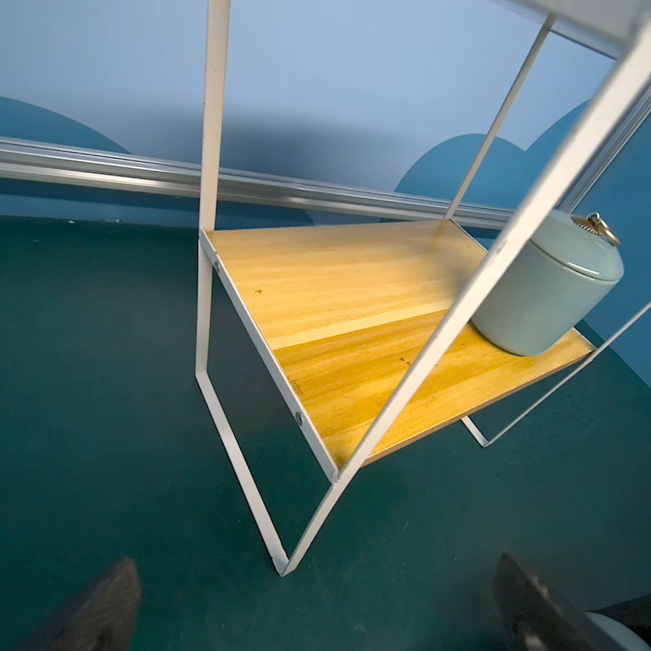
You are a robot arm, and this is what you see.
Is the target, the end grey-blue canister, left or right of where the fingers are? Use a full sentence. To bring the tool in line with the end grey-blue canister, nudge it right.
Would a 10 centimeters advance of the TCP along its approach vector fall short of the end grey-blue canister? Yep
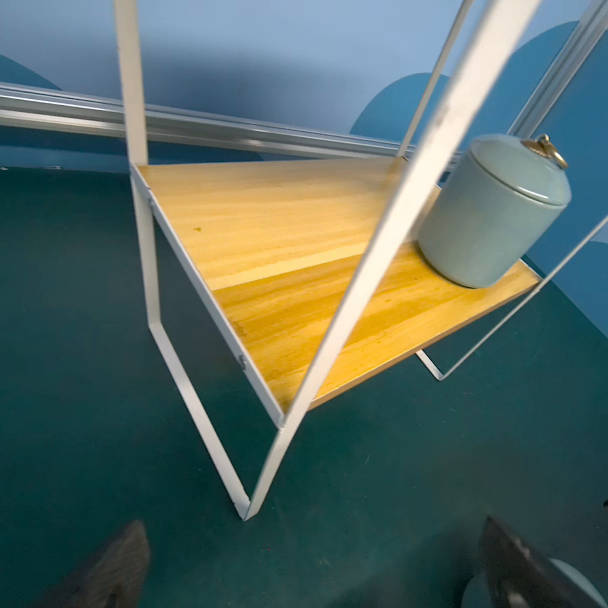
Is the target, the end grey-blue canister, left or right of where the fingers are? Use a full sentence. To bring the tool in line with the end grey-blue canister, nudge it right.
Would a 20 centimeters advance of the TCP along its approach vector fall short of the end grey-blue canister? Nope
